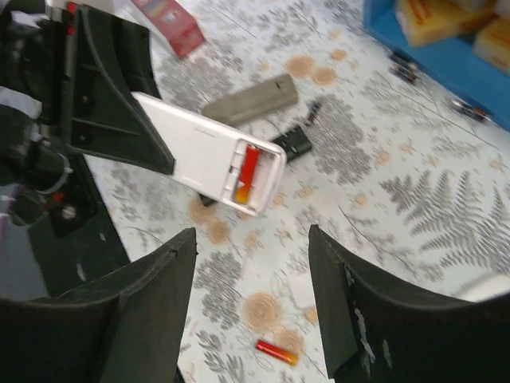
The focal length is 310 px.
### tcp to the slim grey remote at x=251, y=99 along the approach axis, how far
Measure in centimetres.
27.9cm.

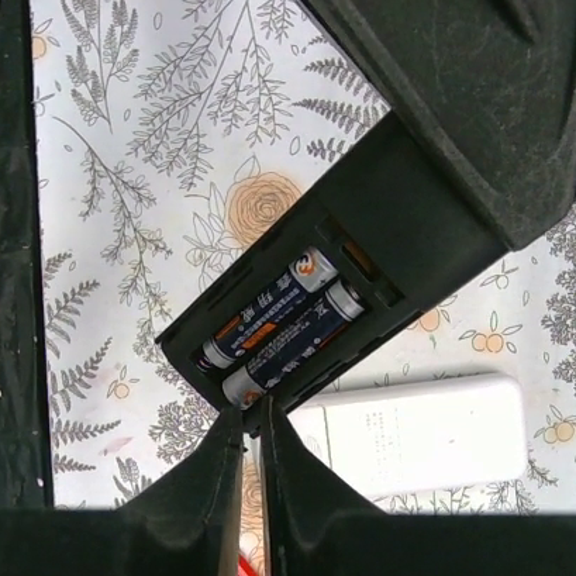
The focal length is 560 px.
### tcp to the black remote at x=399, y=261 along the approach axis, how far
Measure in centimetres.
0.7cm.

